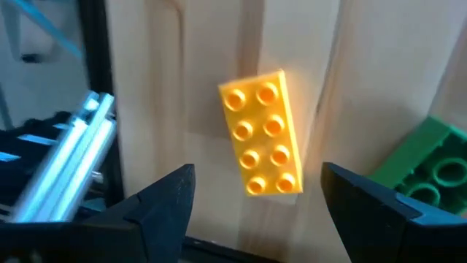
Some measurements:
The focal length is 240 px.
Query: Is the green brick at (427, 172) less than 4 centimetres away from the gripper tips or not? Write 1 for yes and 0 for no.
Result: 0
